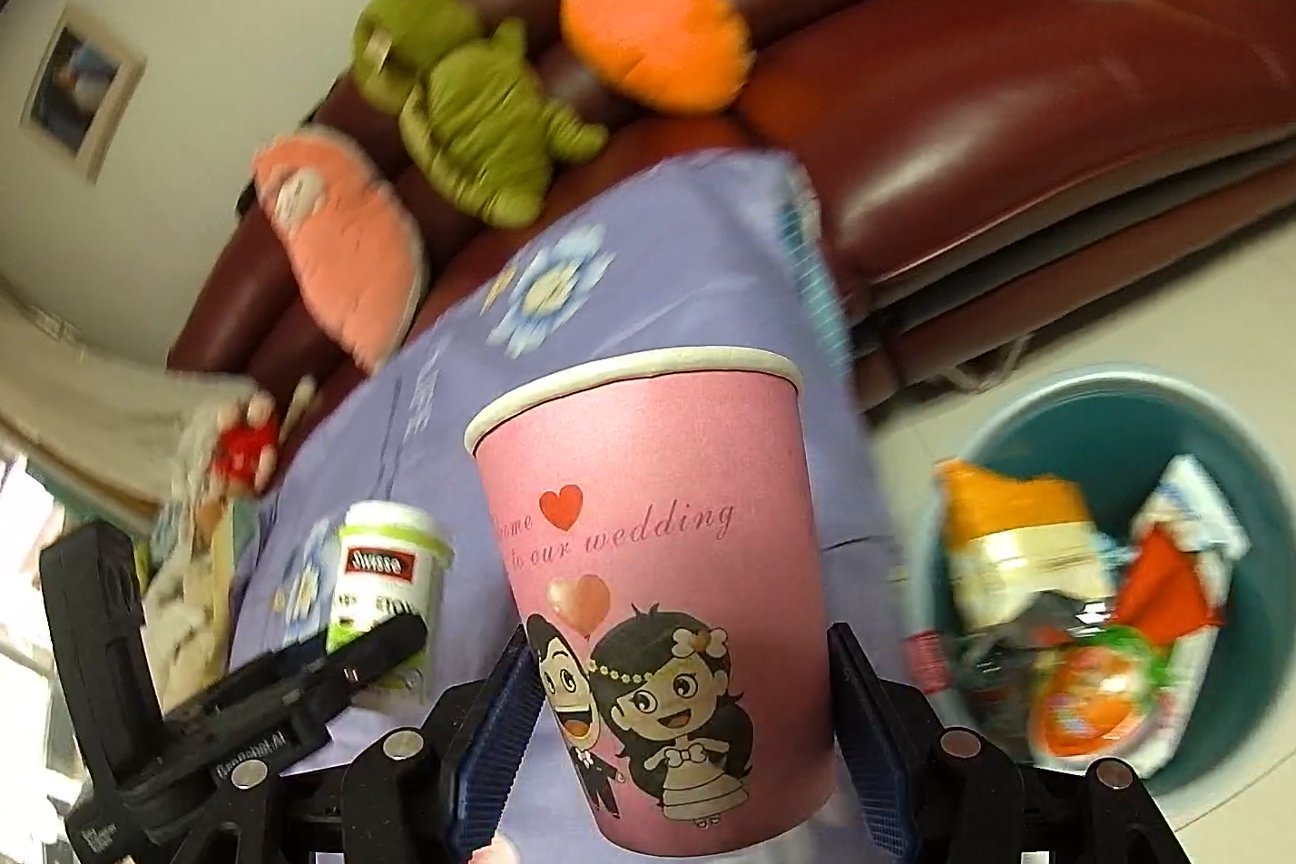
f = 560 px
**gripper aperture needed for the pink paper cup? In cm, please. Digits only.**
5.2

